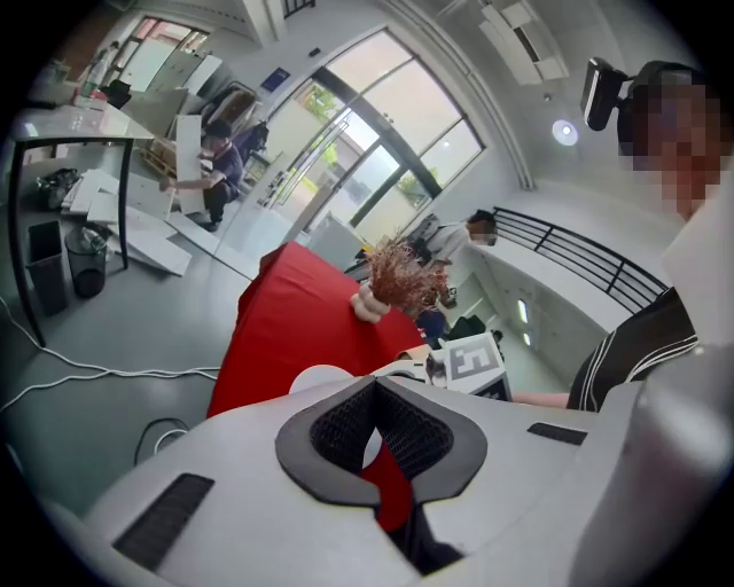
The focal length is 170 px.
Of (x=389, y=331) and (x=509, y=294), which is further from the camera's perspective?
(x=509, y=294)

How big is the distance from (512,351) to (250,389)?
582.1 cm

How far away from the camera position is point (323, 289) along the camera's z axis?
46.8 centimetres

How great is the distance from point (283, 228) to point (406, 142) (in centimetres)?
290.8

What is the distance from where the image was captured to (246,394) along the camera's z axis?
0.152 m

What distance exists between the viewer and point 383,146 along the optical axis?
283.4 cm

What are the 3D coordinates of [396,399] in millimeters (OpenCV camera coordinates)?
(14, 59, 84)

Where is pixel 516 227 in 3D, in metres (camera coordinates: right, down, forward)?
(3.237, -1.406, 3.085)

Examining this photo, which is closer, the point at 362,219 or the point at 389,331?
the point at 389,331

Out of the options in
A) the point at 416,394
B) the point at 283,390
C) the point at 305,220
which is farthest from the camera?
the point at 305,220

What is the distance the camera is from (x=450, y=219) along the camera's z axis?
11.886 feet

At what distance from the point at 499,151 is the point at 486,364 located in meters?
5.324

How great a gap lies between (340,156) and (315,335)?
3670 millimetres

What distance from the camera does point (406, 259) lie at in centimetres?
45.2

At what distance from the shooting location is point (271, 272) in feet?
1.164

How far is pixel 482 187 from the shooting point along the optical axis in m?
3.355

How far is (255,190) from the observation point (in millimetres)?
1058

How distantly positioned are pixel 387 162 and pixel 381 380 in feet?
12.959

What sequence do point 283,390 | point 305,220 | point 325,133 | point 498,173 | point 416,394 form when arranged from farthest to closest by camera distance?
point 498,173
point 325,133
point 305,220
point 283,390
point 416,394

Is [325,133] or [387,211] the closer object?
[325,133]

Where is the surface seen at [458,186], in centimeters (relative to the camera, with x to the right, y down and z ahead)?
(192.5, -231.2, 328.2)

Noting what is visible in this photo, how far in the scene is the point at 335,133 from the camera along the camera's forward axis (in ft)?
8.369

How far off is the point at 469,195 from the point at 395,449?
4.636 metres
